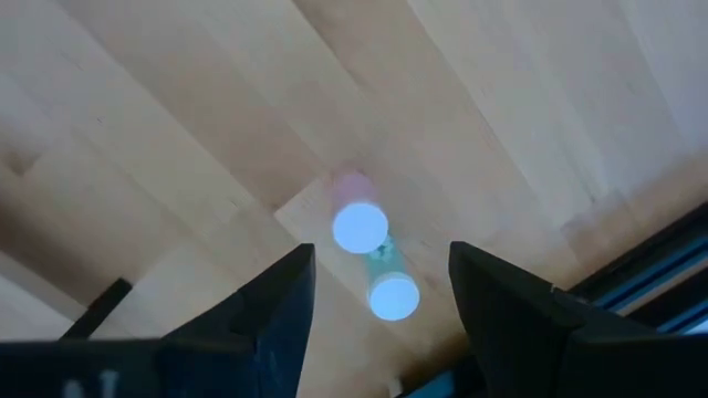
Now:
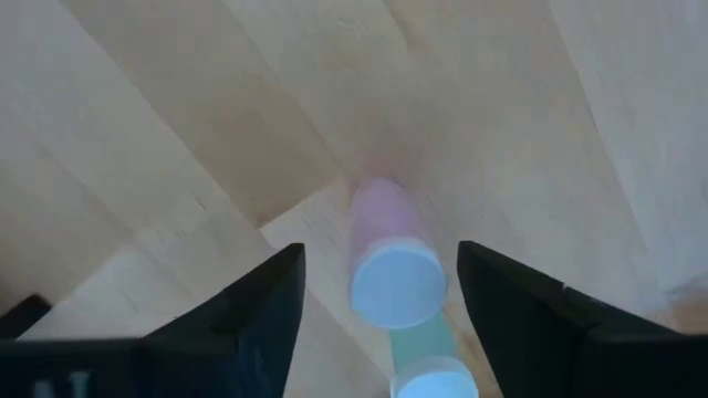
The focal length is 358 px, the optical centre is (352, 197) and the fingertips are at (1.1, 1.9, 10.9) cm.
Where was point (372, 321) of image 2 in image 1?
[349, 248]
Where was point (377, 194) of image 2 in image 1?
[348, 178]
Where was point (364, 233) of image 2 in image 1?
[341, 205]
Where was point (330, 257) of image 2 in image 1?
[323, 228]
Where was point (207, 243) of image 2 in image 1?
[239, 229]
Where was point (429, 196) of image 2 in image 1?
[385, 176]
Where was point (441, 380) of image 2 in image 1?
[398, 285]
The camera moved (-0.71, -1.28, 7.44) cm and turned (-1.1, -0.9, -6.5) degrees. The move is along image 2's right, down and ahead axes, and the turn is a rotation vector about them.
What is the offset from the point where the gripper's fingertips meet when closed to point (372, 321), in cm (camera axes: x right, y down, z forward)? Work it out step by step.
Same point in image 1: (349, 248)
Lens distortion: small
With the camera's turn undone = (349, 248) rotated by (1.1, 0.9, 6.5) degrees = (349, 241)
Shift in y = 241 - 321 = -80 px
Pixels from centre = 241 - 197 = 44 px
Depth = (focal length * move down - pixels from centre * move ahead) / shift = (358 * (-1.28) - 44 * 7.44) / (-80) = (-458.24 - 327.36) / (-80) = -785.6 / (-80) = 9.8 cm
Right of the camera = (x - centre x) * depth / focal length = (372 - 352) * 9.8 / 358 = 0.5 cm
Down from the camera = (y - centre y) * depth / focal length = (321 - 197) * 9.8 / 358 = 3.4 cm
Offset = (right, down, depth) - fingertips = (0.5, 3.4, 9.8) - (1.1, 1.9, 10.9) = (-0.6, 1.5, -1.1) cm
Would closing now pinch that exact spot? maybe
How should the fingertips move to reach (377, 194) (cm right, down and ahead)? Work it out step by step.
Same point in image 1: (348, 178)
Lens distortion: small, but the point shifts too little to triangulate reliably
Estimated depth: about 13.6 cm
Right of the camera = (x - centre x) * depth / focal length = (377 - 352) * 13.6 / 358 = 0.9 cm
Down from the camera = (y - centre y) * depth / focal length = (194 - 197) * 13.6 / 358 = -0.1 cm
Offset = (right, down, depth) - fingertips = (0.9, -0.1, 13.6) - (1.1, 1.9, 10.9) = (-0.2, -2.0, 2.7) cm
Would closing now pinch that exact spot? no
